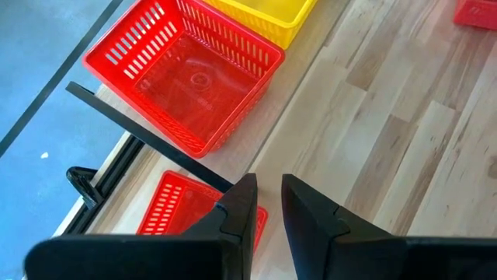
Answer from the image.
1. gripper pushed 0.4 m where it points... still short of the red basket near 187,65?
no
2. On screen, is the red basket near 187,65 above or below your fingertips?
above
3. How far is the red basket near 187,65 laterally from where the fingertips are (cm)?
left by 8.1 cm
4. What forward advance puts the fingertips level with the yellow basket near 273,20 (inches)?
5.8 in
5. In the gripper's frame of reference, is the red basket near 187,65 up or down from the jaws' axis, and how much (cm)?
up by 4.0 cm
